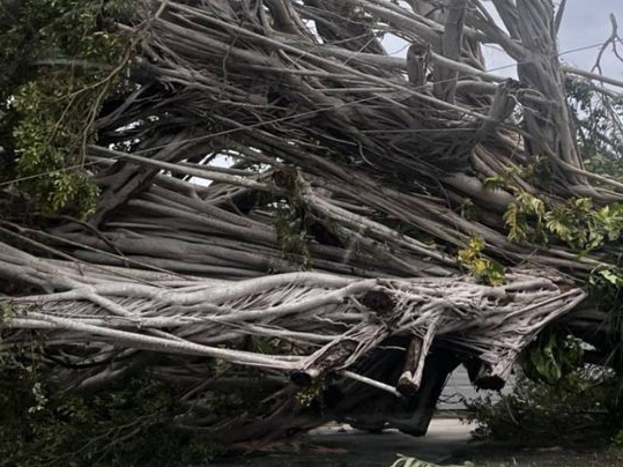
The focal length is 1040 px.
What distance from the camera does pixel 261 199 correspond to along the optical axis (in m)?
9.68

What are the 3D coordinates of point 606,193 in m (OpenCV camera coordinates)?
(2.79, -0.37, 9.63)

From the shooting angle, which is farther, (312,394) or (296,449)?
(296,449)

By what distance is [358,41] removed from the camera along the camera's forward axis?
9690 millimetres

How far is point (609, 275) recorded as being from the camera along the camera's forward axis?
353 inches

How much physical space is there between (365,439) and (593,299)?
14.4 ft

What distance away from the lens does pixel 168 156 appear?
30.0ft

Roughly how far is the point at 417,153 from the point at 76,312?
3.40m

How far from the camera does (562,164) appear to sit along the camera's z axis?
9.52m

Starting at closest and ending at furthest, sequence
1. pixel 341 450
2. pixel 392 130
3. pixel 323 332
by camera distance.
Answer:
pixel 323 332, pixel 392 130, pixel 341 450

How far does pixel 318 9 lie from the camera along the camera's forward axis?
9.75m

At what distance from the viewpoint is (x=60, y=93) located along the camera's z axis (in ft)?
24.5

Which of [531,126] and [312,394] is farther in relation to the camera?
[531,126]

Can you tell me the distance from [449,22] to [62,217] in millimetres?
3552

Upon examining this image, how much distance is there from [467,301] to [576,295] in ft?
4.66

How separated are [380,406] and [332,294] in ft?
13.2

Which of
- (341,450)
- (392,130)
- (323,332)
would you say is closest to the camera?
(323,332)

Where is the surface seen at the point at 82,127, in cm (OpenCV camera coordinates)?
(-166, -78, 777)

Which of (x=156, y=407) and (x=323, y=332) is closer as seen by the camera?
(x=323, y=332)

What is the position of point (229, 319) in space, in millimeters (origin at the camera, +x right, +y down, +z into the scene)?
(-567, 601, 7416)

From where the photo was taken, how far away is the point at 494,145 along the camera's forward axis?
388 inches

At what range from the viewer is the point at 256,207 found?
386 inches

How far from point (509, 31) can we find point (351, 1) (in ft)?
5.52
